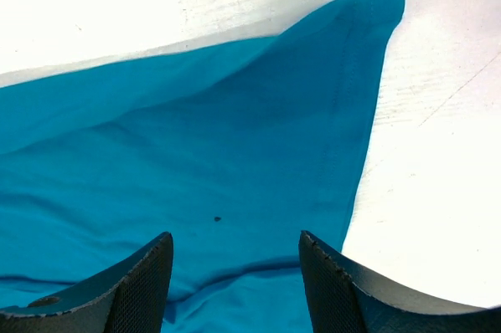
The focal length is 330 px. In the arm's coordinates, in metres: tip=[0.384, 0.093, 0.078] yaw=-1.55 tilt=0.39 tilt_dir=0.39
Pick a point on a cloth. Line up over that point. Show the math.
Cloth: at (228, 146)
Spot straight below the gripper: (253, 167)
Gap right in the picture ≈ -0.016 m
Gap up in the picture ≈ 0.013 m
Picture right, in the arm's axes = (cos(yaw), sin(yaw)) = (cos(-1.55), sin(-1.55)) = (0.021, -1.000)
Picture up, in the arm's axes = (-sin(yaw), cos(yaw)) = (1.000, 0.021)
Move = gap right · picture right + gap up · picture up = -0.016 · (0.021, -1.000) + 0.013 · (1.000, 0.021) = (0.013, 0.016) m
Target = tip + move = (0.384, 0.093) + (0.013, 0.016) = (0.397, 0.109) m
Length of the move = √(0.013² + 0.016²) = 0.021 m
Lined up to begin with (within 0.02 m)? 0.021 ≥ 0.02, so no
